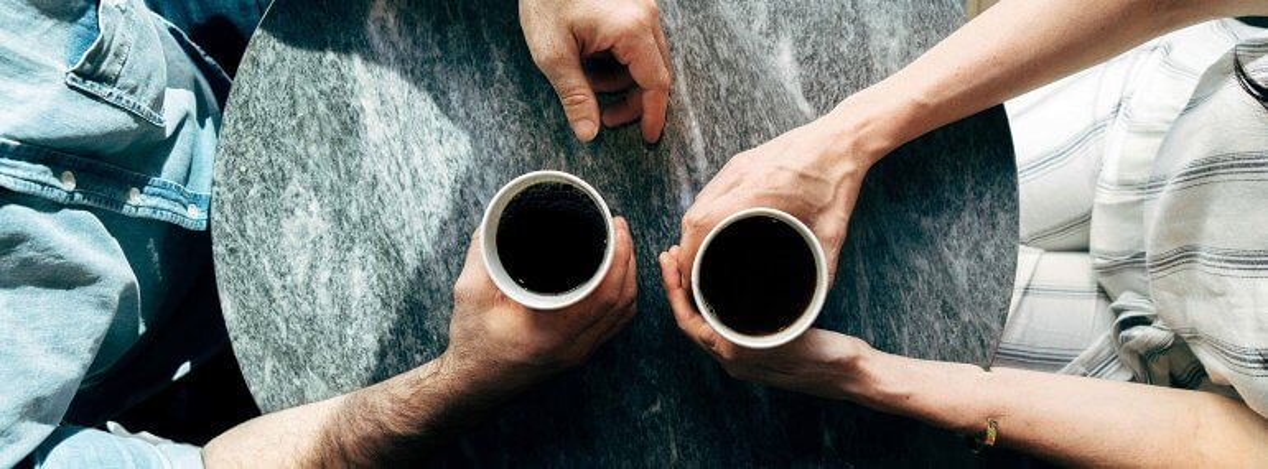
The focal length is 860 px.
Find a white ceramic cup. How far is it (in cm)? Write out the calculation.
Position in the image: (801, 318)
Edges: (743, 346), (792, 216)
Span in pixels = √((792 - 743)² + (346 - 216)²) = 139 px
True span ≈ 8.2 cm
Depth = focal length · true span / span in pixels = 860 · 8.2 / 139 = 50.7 cm
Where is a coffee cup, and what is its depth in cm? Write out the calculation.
Position in the image: (759, 278)
Edges: (750, 348), (769, 208)
Span in pixels = √((769 - 750)² + (348 - 208)²) = 141 px
True span ≈ 8.9 cm
Depth = focal length · true span / span in pixels = 860 · 8.9 / 141 = 54.3 cm
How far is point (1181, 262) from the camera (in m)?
0.614
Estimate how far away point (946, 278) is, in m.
0.629
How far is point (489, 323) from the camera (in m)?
0.562
